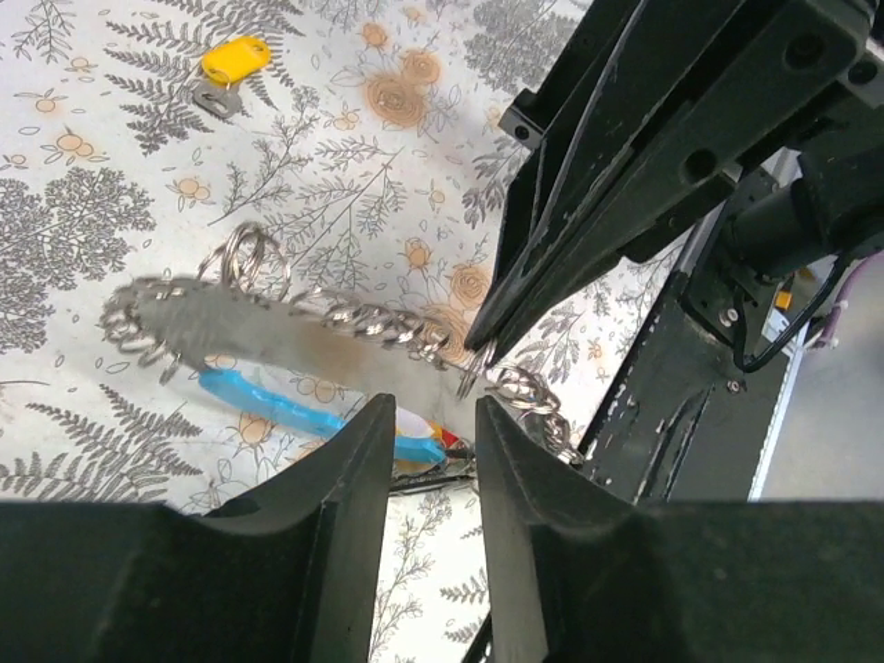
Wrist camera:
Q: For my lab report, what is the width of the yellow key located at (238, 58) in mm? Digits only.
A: 24
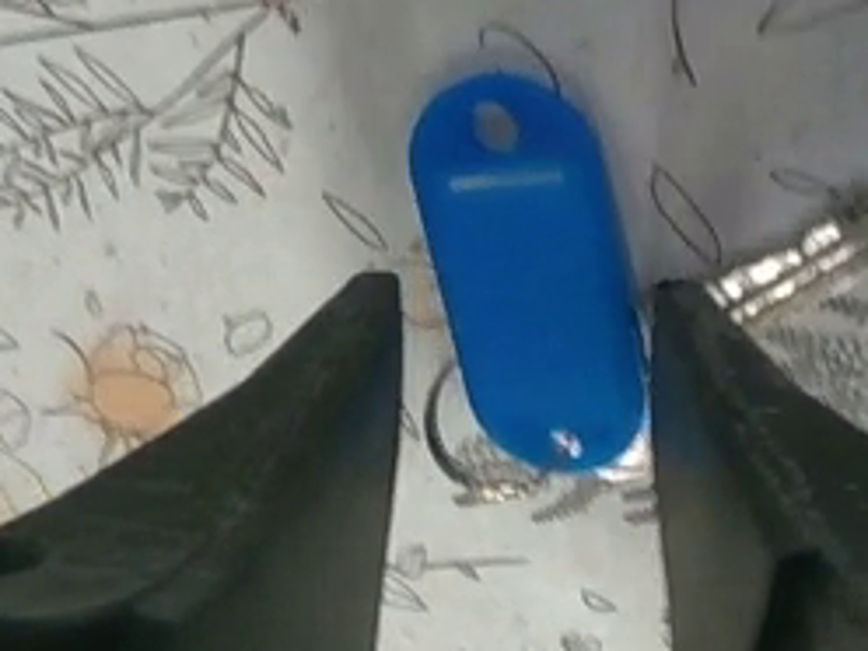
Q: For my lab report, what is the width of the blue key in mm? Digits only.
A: 22
